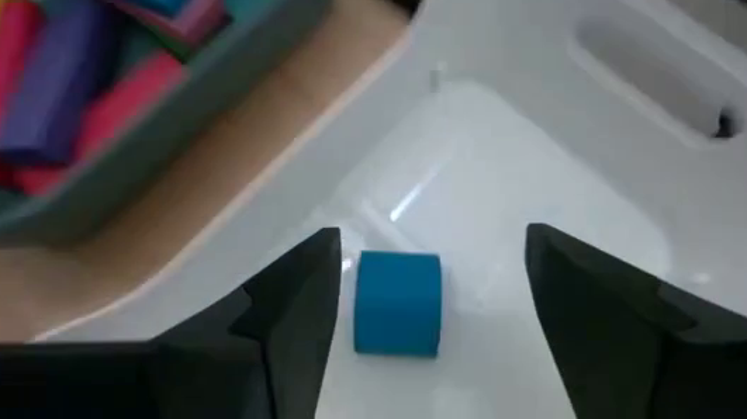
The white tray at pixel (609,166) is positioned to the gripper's right.
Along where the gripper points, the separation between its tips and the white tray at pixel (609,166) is 6.9 centimeters.
